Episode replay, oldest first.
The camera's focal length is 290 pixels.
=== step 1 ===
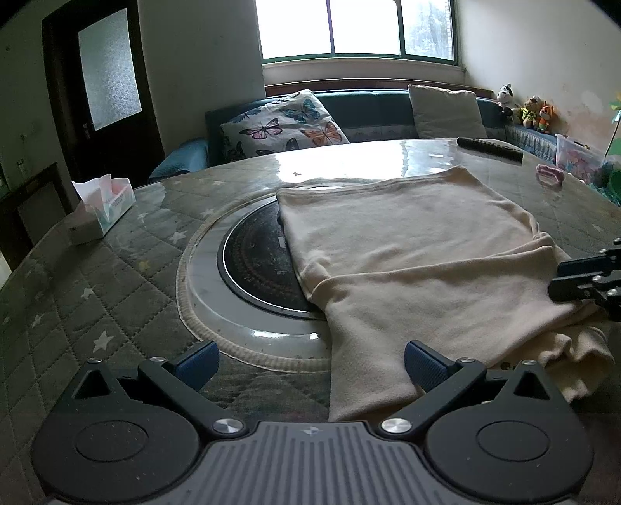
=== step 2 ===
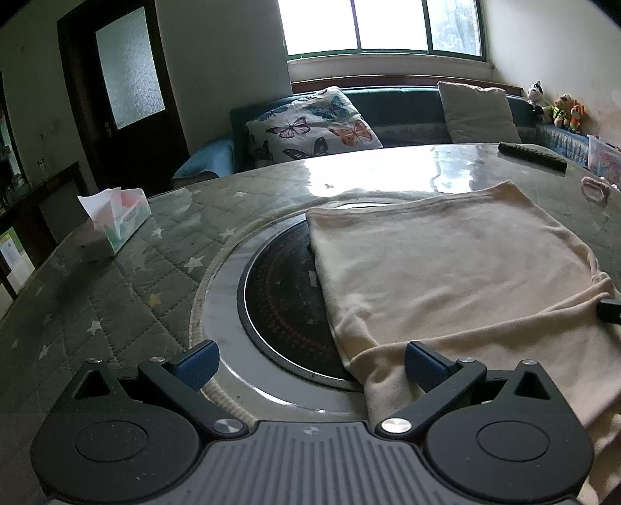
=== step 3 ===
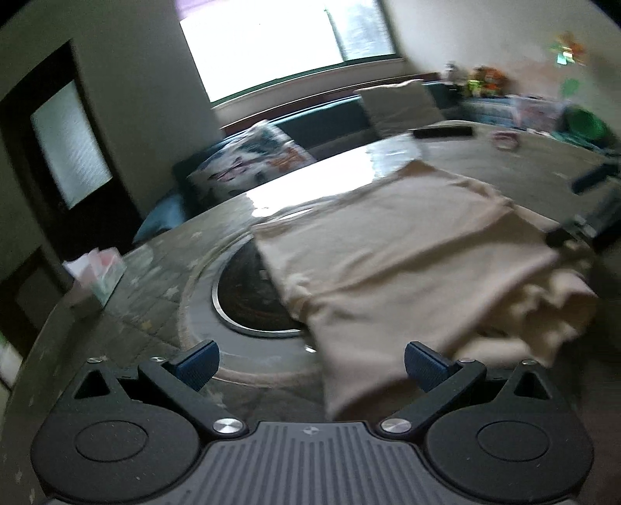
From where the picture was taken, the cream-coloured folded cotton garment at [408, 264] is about 23 centimeters away.
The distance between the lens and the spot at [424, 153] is 49 centimeters.
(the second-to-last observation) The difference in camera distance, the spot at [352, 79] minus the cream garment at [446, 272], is 156 centimeters.
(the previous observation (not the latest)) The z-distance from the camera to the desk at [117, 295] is 27 centimeters.
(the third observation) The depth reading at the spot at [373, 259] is 27 centimeters.
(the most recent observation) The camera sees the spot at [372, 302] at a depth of 20 centimeters.
